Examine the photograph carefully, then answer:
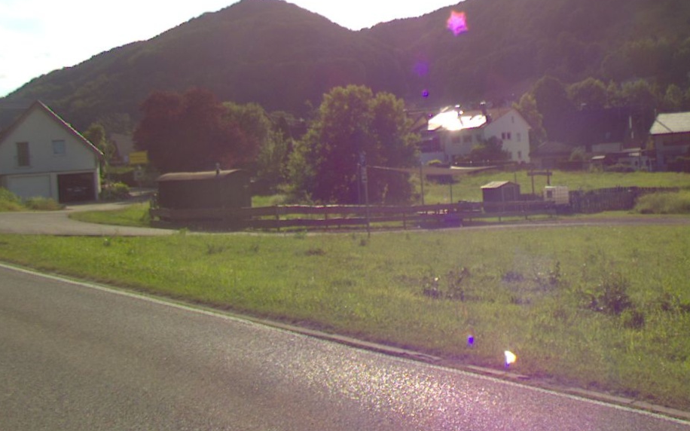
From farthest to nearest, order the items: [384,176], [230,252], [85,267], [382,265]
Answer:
[384,176]
[230,252]
[382,265]
[85,267]

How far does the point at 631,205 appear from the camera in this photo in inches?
1800

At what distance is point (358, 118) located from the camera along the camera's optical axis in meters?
56.8

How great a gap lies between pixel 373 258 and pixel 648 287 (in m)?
7.30

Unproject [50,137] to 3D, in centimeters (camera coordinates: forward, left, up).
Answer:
(6758, 2501, 663)

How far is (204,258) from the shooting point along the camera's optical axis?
17599 millimetres

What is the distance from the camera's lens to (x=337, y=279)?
12367mm

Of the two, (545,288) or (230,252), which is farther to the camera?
(230,252)

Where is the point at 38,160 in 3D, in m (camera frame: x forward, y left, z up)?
(67.42, 25.87, 4.64)

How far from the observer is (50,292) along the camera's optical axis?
975cm

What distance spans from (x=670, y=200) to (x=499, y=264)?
3094cm

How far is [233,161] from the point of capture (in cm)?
7317

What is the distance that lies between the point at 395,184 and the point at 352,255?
37103 millimetres

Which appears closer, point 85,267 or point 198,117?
point 85,267

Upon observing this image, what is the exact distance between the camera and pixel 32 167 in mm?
67313

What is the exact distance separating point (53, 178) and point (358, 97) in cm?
2334

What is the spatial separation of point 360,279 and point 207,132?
58.7m

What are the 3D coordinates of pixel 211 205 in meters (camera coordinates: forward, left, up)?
(29.06, 4.91, 0.41)

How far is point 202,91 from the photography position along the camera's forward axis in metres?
71.7

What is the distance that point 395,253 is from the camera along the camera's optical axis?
59.6ft

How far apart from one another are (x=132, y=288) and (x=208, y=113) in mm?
62787

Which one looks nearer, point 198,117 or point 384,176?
point 384,176

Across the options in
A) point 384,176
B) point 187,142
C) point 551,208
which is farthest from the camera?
point 187,142
